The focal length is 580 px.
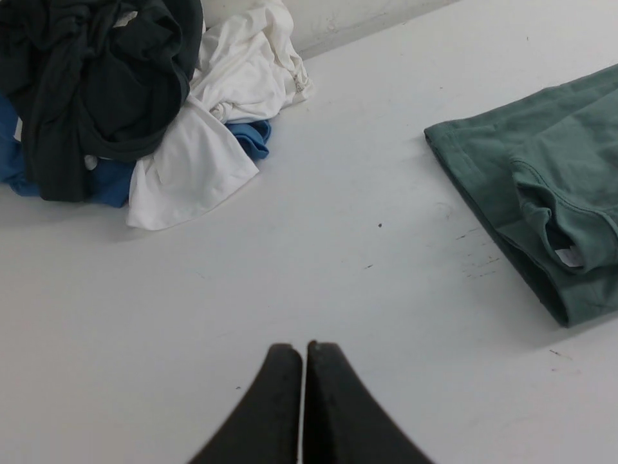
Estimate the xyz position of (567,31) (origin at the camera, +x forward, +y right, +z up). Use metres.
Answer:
(0.639, 0.277, 0.216)

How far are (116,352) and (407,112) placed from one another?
14.63 inches

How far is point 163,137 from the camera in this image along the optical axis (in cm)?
58.3

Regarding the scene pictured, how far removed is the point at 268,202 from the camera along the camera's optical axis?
22.45 inches

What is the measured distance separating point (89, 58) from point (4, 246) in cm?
23.0

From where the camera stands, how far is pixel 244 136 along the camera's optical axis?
0.605m

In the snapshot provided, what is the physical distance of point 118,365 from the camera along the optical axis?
18.74 inches

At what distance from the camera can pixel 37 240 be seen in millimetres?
628

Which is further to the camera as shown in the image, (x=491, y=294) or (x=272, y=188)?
(x=272, y=188)

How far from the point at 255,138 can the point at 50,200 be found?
239mm

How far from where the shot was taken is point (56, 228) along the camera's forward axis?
2.079 feet

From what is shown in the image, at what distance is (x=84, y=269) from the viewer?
1.881ft

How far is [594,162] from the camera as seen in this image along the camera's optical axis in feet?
1.467

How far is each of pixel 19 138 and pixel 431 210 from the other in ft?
1.489

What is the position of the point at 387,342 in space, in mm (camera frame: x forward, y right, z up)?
(425, 57, -81)

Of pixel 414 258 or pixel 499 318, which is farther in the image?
pixel 414 258

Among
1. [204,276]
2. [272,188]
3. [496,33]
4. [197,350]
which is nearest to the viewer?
[197,350]

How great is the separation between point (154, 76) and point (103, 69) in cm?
5.2

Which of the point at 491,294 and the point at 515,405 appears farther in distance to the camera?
the point at 491,294

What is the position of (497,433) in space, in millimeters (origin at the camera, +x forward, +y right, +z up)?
(361, 116, -124)

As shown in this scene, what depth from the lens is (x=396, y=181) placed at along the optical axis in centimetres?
54.3

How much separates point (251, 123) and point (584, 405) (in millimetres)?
427

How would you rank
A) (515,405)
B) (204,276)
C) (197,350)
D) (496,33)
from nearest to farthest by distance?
1. (515,405)
2. (197,350)
3. (204,276)
4. (496,33)
